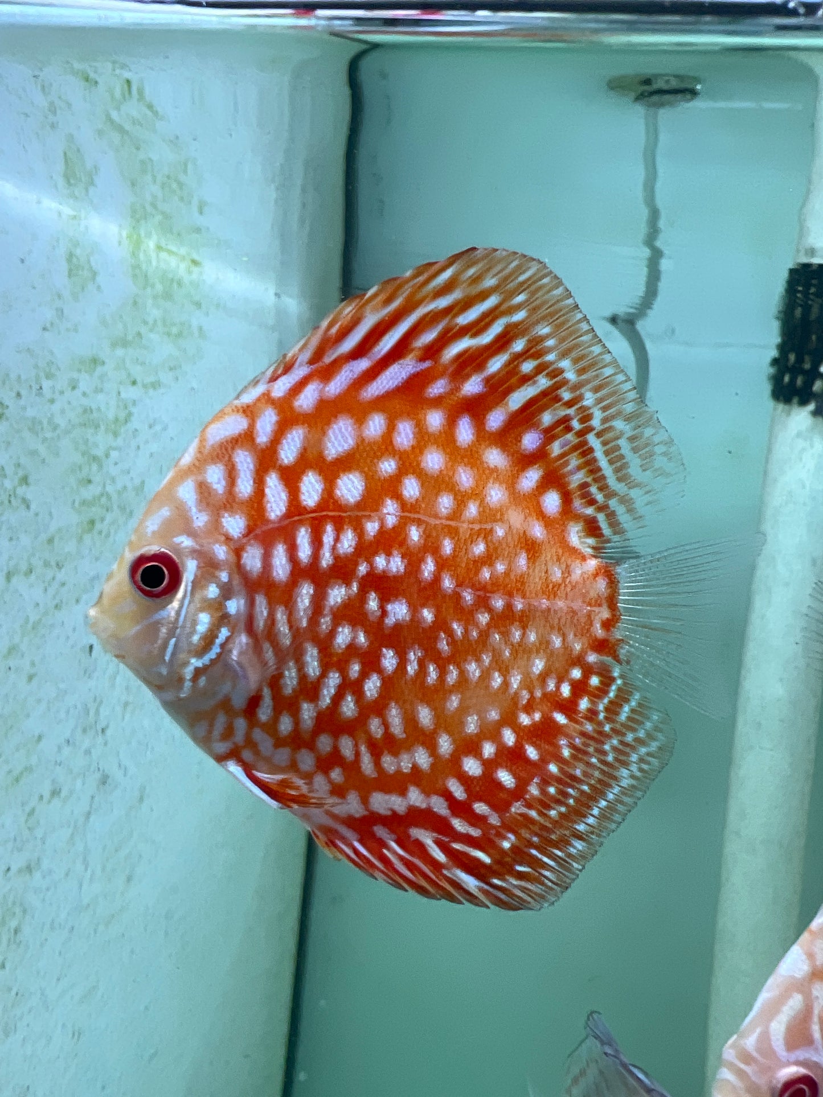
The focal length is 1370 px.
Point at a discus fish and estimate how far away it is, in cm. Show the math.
Position in the image: (425, 584)
Edge pixels: (419, 271), (435, 896)
Apparent span = sqrt((435 - 419)^2 + (896 - 271)^2) = 625 px
Real span: about 14.0 cm
Depth = focal length * real span / apparent span = 1370 * 14.0 / 625 = 30.7 cm
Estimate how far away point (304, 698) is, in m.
0.300
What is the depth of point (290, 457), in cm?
30.1
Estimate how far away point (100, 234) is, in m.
0.429
